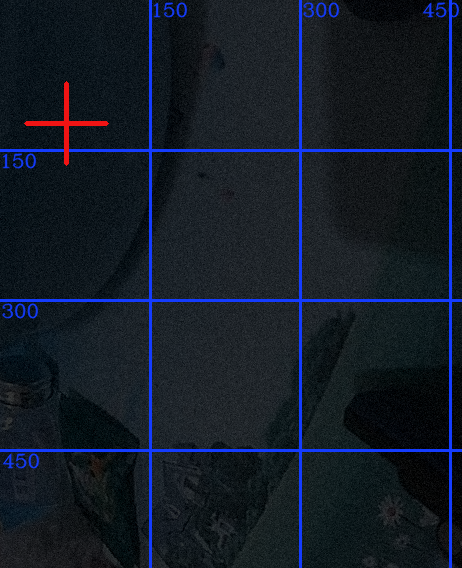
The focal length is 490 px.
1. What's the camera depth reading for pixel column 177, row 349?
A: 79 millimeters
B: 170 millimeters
B
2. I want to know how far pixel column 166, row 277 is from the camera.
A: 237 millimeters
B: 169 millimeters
B
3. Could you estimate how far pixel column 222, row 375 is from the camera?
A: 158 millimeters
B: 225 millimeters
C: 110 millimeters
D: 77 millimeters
A
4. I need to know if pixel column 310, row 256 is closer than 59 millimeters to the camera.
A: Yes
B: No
B
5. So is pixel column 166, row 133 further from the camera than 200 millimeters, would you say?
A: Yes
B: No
B
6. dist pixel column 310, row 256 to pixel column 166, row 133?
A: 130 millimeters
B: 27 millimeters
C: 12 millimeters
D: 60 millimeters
D
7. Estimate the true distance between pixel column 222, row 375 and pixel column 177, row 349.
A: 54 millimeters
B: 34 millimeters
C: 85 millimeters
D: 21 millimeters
D
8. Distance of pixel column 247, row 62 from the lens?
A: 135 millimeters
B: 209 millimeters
A
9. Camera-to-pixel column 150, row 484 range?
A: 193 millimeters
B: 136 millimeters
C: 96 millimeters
A
